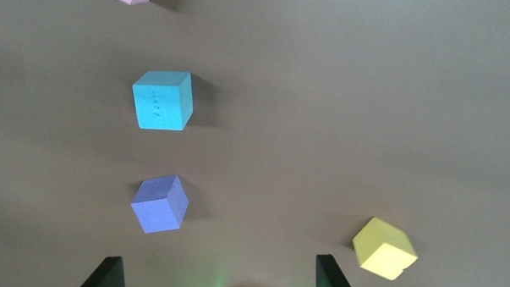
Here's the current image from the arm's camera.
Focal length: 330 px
Distance, please: fingertips to the small yellow foam cube. Give it in m. Answer: 0.403
